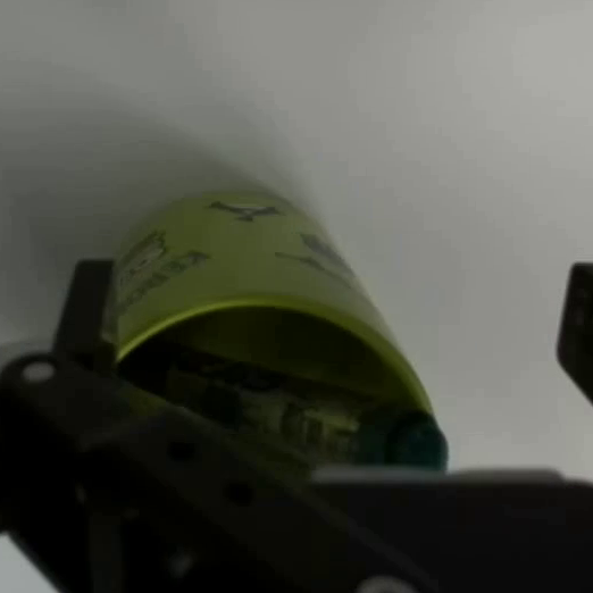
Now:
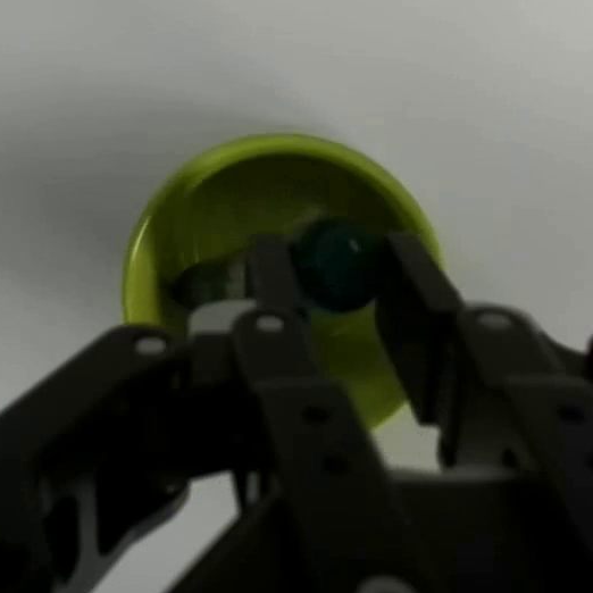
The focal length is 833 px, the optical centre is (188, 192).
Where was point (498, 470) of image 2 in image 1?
on the gripper
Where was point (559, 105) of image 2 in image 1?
[376, 194]
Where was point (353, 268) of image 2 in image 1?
moved
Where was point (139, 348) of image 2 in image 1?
on the gripper
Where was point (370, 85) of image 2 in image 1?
[194, 112]
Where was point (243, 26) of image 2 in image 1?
out of view
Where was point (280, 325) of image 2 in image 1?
on the gripper
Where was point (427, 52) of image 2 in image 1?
[264, 97]
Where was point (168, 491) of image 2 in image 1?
on the gripper
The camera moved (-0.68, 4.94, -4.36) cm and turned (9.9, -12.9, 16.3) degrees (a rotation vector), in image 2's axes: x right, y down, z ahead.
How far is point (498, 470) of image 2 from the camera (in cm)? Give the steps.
Same point in image 1: it moves with the camera, so can't triangulate
Depth by eye ≈ 10.3 cm
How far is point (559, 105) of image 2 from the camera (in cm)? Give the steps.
Same point in image 1: (376, 194)
Lens distortion: small
With the camera's turn undone = (376, 194) rotated by (-9.9, 12.9, -16.3) degrees = (602, 258)
Shift in y = 258 − 105 = 153 px
Pixels from centre = 258 − 192 = 66 px
Depth = (focal length × move down − pixels from centre × move ahead) / shift = (833 × 4.94 − 66 × (-4.36)) / 153 = (4115.02 − (-287.76)) / 153 = 4402.78 / 153 = 28.8 cm
